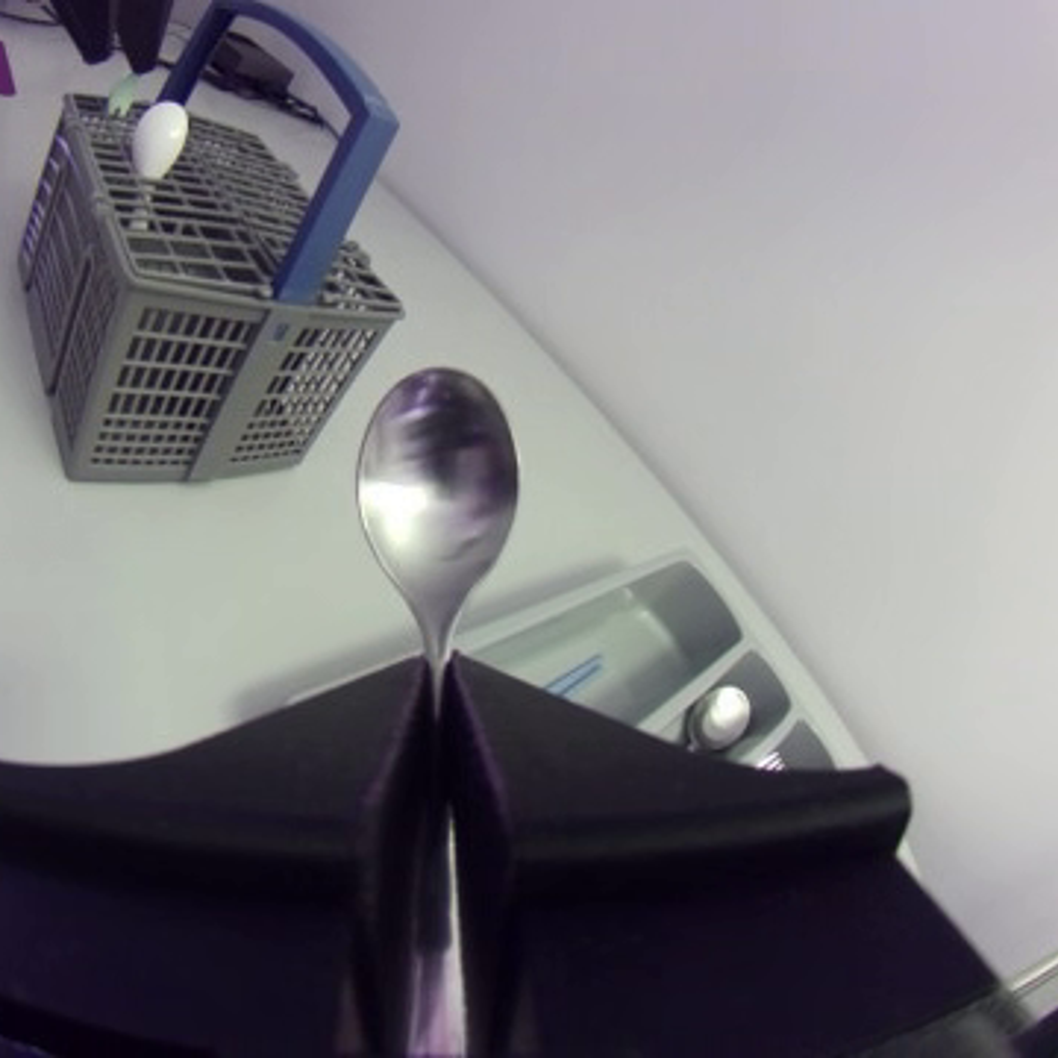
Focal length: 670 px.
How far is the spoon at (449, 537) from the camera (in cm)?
10.7
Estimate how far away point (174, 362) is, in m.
0.264
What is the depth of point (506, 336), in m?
0.750
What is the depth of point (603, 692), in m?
0.406
